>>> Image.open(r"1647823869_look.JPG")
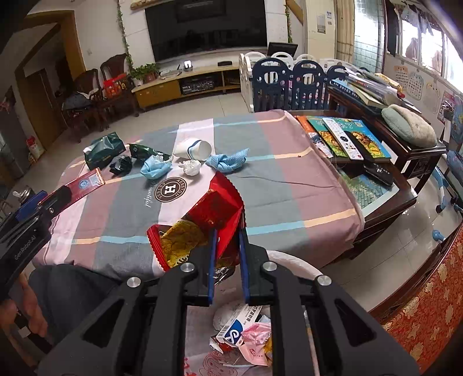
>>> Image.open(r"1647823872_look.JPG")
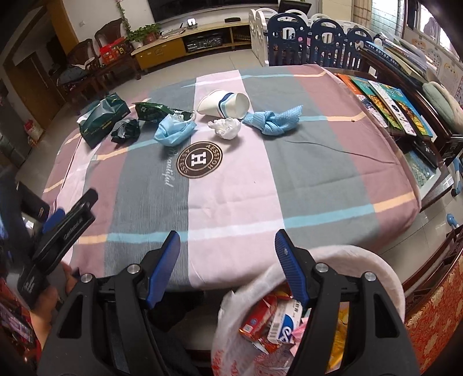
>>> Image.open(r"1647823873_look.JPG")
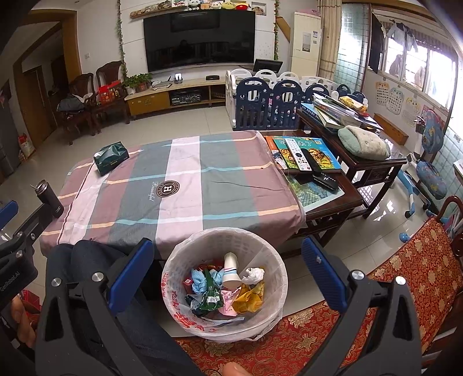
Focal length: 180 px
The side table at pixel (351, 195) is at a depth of 548 mm.
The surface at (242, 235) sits 444 mm from the camera.
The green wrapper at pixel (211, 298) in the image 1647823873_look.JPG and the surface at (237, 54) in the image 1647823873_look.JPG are 3005 mm apart.
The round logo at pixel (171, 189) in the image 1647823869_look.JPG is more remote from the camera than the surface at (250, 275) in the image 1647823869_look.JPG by 337 mm.
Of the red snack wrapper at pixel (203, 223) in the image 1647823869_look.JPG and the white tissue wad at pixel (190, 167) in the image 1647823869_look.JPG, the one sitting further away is the white tissue wad.
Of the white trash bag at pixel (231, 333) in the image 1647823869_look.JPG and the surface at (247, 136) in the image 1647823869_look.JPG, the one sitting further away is the surface at (247, 136) in the image 1647823869_look.JPG.
